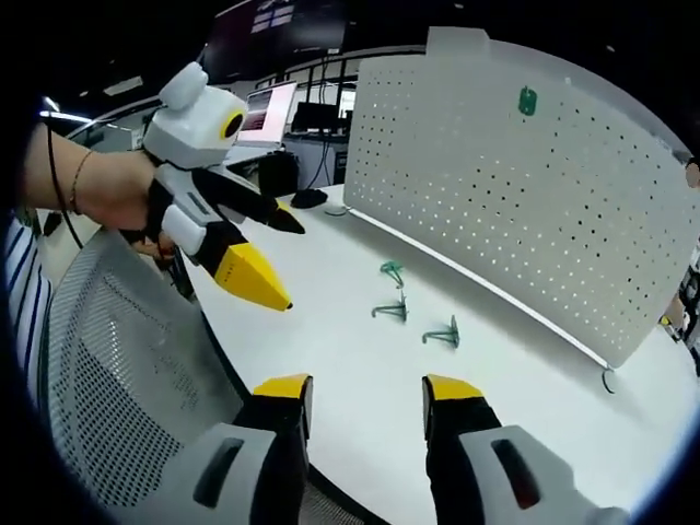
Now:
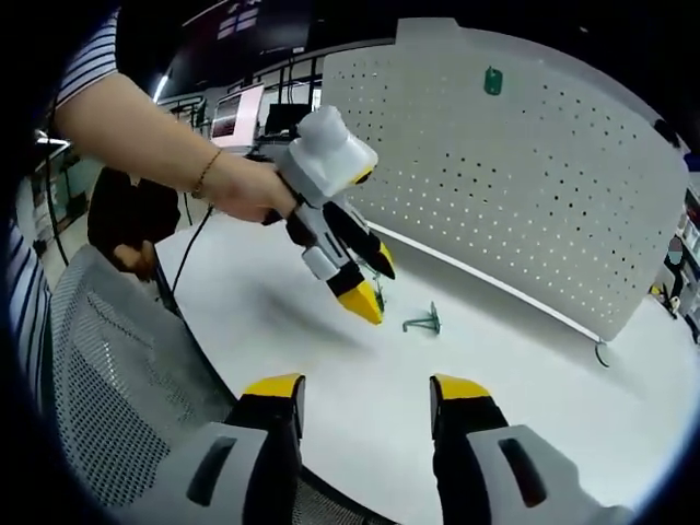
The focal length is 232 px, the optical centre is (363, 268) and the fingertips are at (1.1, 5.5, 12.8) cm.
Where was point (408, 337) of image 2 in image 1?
[426, 348]
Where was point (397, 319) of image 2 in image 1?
[418, 330]
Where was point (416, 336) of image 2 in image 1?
[434, 348]
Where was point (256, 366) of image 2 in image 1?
[271, 366]
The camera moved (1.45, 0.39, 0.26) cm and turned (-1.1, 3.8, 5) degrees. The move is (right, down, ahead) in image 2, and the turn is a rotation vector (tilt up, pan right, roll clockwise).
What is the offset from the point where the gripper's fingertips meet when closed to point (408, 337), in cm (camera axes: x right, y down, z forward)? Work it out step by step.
In image 1: (426, 348)
Lens distortion: too large to triangulate
Depth: about 25.6 cm
Right of the camera: about 5.2 cm
Down from the camera: about 8.0 cm
From the fingertips = (right, down, depth) - fingertips = (5.2, 8.0, 25.6) - (1.1, 5.5, 12.8) = (4.1, 2.5, 12.8) cm
If I closed now, would that point be between the fingertips? no
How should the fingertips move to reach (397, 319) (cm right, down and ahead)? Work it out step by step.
In image 1: (418, 330)
Lens distortion: too large to triangulate
Depth: about 27.7 cm
Right of the camera: about 4.1 cm
Down from the camera: about 6.3 cm
From the fingertips = (right, down, depth) - fingertips = (4.1, 6.3, 27.7) - (1.1, 5.5, 12.8) = (3.0, 0.8, 14.9) cm
If I closed now, would that point be between the fingertips? no
